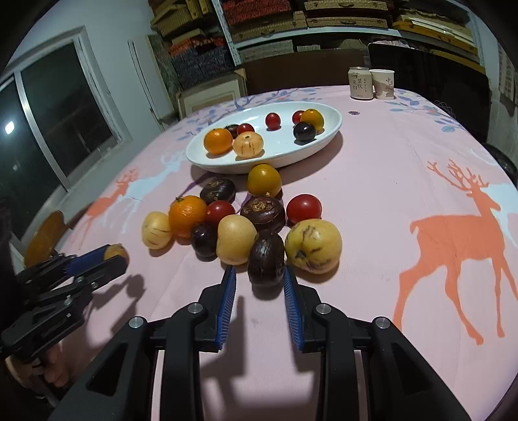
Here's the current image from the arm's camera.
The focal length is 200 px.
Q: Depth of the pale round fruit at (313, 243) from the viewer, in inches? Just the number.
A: 5
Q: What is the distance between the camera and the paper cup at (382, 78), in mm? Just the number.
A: 339
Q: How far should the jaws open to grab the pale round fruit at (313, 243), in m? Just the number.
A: 0.04
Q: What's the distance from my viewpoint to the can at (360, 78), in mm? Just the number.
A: 359
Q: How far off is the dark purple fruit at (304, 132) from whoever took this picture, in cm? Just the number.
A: 25
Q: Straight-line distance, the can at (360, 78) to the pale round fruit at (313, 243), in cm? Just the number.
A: 49
